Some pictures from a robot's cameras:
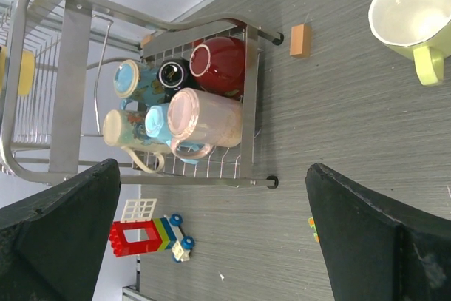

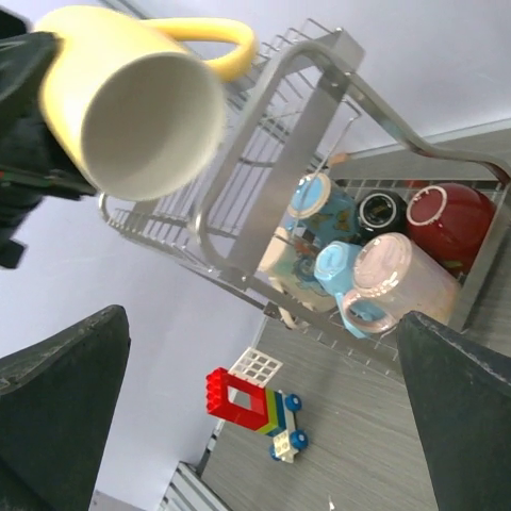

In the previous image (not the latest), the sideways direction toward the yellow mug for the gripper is right.
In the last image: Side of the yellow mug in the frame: left.
